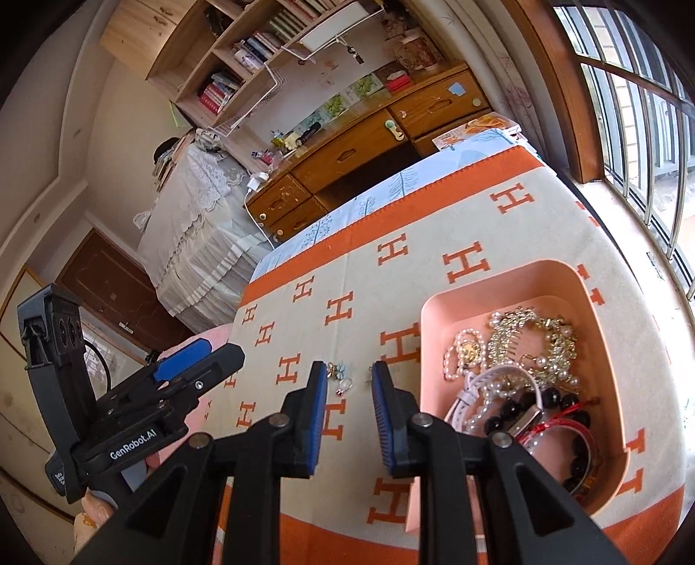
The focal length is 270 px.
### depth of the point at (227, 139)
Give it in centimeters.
115.9 centimeters.

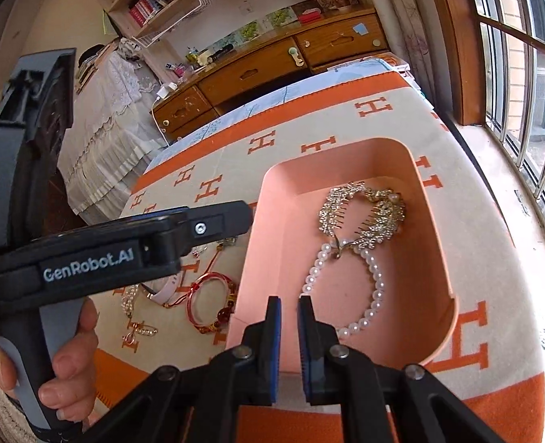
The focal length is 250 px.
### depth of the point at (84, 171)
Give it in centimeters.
146.2 centimeters.

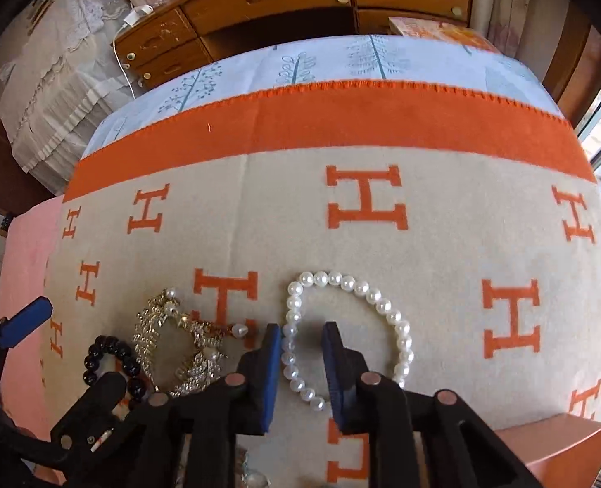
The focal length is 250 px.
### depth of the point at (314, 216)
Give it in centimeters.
14.7 centimeters.

